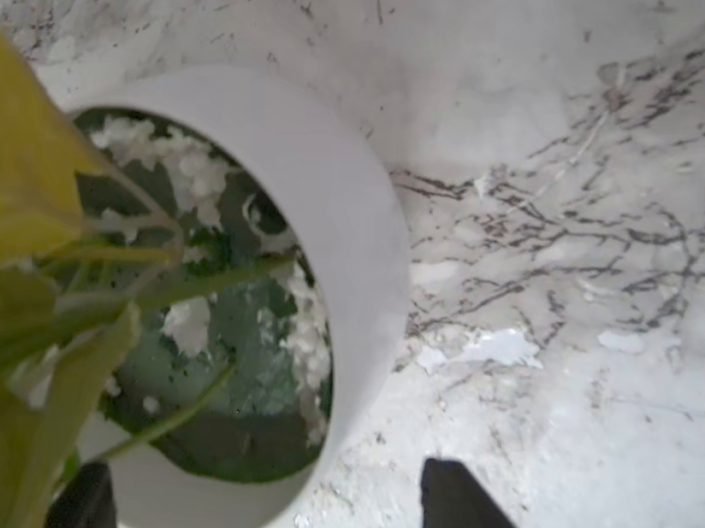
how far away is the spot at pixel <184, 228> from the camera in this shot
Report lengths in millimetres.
roughly 122 mm
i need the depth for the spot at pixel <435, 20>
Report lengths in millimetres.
roughly 151 mm
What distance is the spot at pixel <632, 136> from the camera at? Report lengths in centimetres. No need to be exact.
roughly 15 cm
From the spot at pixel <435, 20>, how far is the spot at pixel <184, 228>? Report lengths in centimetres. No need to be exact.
roughly 8 cm
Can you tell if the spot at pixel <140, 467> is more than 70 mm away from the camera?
yes
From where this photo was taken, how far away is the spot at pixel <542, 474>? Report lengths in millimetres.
roughly 180 mm
